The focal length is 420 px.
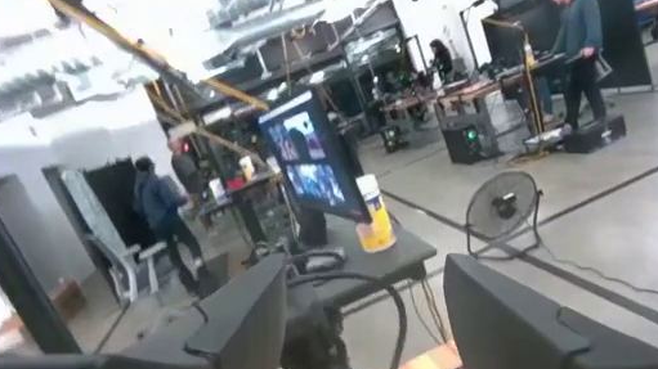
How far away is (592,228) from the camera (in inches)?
114.09

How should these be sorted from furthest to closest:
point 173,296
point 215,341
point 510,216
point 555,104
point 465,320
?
point 555,104
point 173,296
point 510,216
point 465,320
point 215,341

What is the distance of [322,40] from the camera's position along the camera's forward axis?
19.619 feet

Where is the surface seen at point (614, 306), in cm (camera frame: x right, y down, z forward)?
(146.9, 62.8, 209.5)

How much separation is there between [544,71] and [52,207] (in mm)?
5440

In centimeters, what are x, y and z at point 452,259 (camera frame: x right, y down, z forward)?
(3.0, 1.8, 10.1)

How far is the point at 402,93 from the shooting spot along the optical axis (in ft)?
19.87

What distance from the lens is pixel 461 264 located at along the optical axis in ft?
0.31

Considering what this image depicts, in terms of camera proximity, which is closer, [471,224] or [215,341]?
[215,341]

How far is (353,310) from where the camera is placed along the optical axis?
297.8 cm

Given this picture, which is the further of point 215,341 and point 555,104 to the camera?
point 555,104

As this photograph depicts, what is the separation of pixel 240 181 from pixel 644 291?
3.21 meters

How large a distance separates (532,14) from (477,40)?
994mm

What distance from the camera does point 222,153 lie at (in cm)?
442.3

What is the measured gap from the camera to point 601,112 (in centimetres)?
449.3

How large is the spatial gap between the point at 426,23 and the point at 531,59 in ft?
5.48

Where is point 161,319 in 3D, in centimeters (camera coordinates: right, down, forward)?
(-161.0, 130.3, 395.0)

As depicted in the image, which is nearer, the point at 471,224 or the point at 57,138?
the point at 471,224

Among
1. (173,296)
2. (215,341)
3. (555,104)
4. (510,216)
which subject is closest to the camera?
(215,341)

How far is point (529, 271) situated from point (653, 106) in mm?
3658

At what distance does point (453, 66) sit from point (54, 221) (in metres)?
5.19

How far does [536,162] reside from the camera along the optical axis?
15.099 ft

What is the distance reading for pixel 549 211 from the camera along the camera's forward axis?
3.38 m
